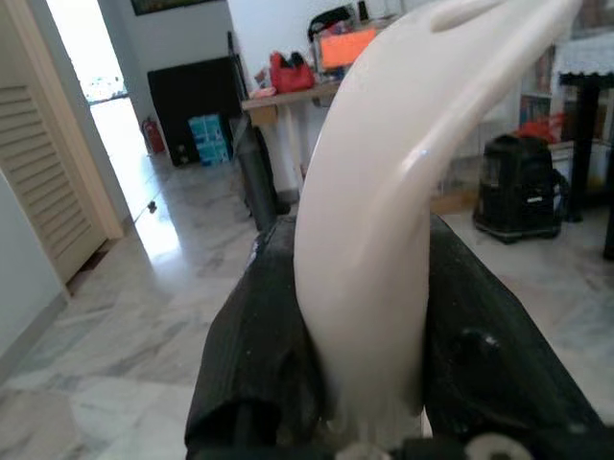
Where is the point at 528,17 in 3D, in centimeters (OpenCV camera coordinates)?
(4.6, -4.3, 8.0)

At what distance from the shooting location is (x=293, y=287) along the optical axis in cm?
6.7

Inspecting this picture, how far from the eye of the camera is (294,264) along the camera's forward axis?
6.7 centimetres

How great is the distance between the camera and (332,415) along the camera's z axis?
6.6cm

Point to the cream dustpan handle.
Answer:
(381,230)

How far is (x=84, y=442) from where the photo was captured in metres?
1.061

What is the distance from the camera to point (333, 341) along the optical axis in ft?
0.202

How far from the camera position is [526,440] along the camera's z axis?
3.01 inches

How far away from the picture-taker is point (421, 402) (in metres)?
0.067

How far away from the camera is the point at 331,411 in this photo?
6.6 cm
